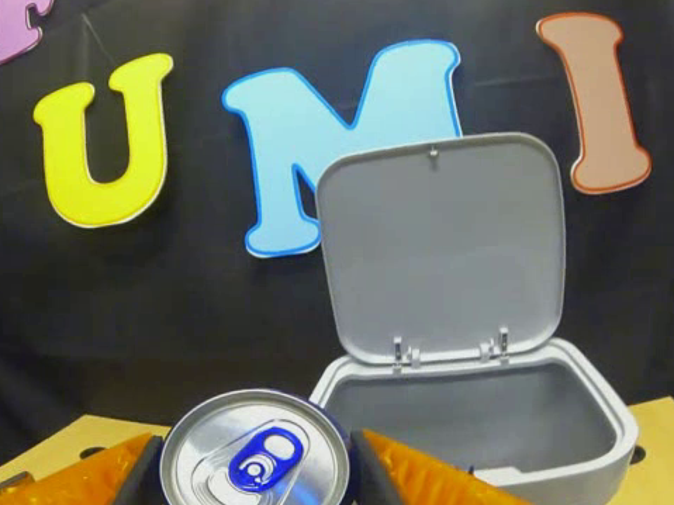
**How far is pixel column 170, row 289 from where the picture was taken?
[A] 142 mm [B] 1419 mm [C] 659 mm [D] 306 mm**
C

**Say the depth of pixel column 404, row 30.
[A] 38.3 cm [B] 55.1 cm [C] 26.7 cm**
B

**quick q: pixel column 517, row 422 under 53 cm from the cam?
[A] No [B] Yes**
B

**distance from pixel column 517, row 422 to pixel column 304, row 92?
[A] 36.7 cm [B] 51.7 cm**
B

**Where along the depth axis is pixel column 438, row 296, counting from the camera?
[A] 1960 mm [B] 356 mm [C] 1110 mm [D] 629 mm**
B

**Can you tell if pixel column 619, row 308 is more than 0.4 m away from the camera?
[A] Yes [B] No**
A

